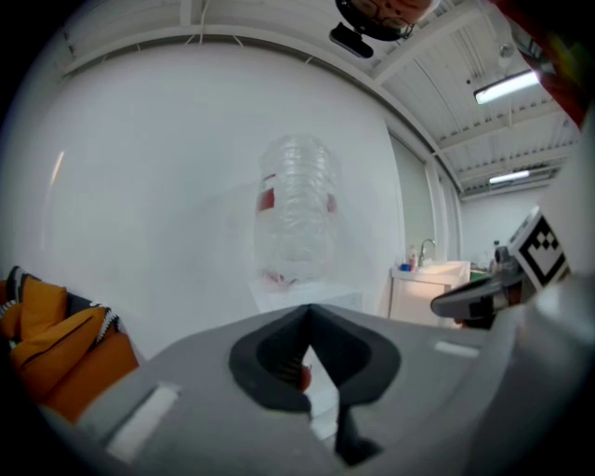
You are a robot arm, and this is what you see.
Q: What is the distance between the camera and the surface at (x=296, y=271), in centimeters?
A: Roughly 36.3 cm
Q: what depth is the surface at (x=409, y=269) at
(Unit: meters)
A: Roughly 0.888 m
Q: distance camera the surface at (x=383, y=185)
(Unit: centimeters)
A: Roughly 102.0 cm
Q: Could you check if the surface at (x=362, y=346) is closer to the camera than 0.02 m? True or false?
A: False
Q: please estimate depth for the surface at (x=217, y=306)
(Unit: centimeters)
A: Roughly 49.3 cm
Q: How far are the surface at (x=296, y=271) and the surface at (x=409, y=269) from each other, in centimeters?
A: Roughly 98.5 cm
